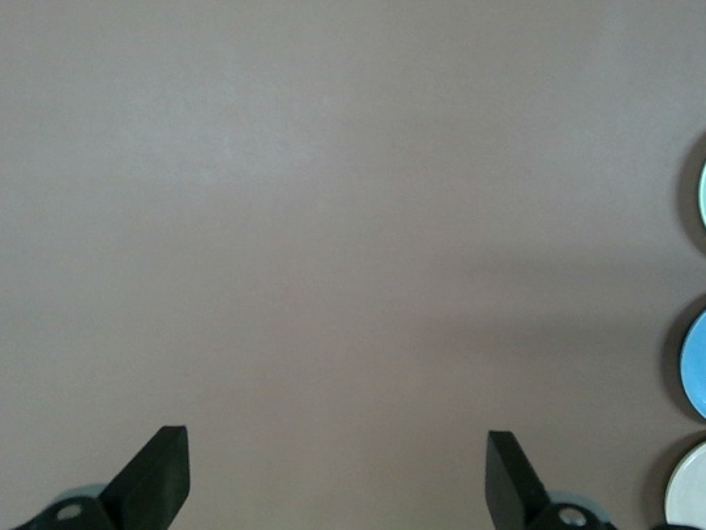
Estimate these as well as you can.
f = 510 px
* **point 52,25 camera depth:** 24.4 inches
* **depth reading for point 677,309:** 25.0 inches
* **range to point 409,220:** 25.0 inches
